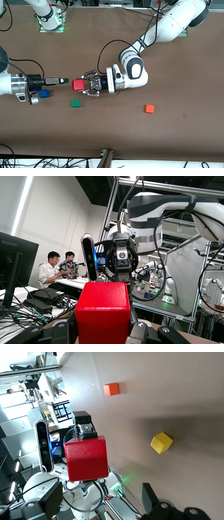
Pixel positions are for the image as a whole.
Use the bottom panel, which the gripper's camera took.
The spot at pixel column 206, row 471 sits 40 cm from the camera.
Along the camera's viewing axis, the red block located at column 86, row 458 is 16 cm out.
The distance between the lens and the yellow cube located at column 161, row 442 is 45 cm.
